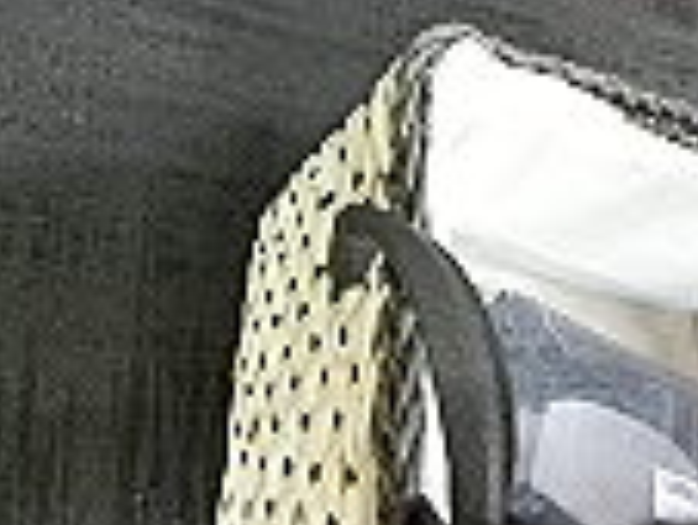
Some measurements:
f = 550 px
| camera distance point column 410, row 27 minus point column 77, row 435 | 5.8 in |
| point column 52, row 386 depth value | 13.3 in |
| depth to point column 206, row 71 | 15.9 in |
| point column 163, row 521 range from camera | 14.0 in |
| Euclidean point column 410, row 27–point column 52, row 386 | 15.6 in |
